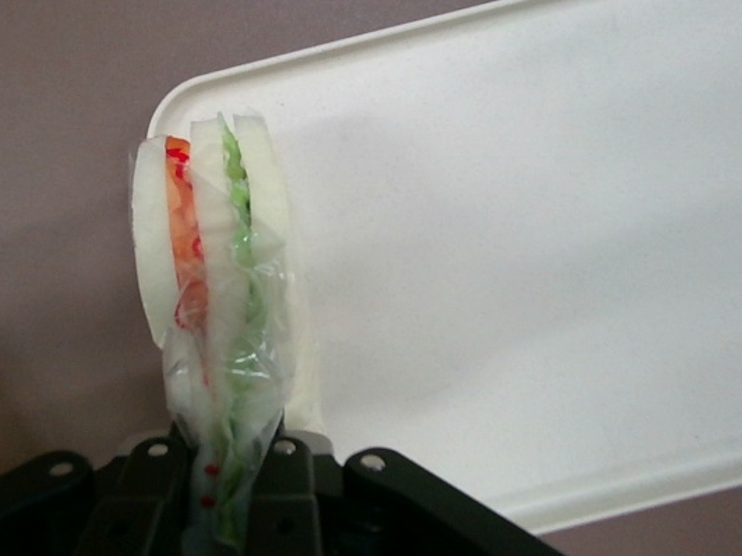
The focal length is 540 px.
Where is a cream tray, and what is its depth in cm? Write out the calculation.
Pixel: (519, 250)
Opposite edges: (440, 17), (569, 526)
Size in pixels = sqrt((569 - 440)^2 + (526 - 17)^2) = 525 px
True size ≈ 27.7 cm
Distance from the camera = focal length * true size / size in pixels = 540 * 27.7 / 525 = 28.5 cm
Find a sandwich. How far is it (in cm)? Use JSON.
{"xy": [216, 271], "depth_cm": 13.7}
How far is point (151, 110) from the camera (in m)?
0.261
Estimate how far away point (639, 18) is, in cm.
26.1
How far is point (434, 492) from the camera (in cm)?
10.1
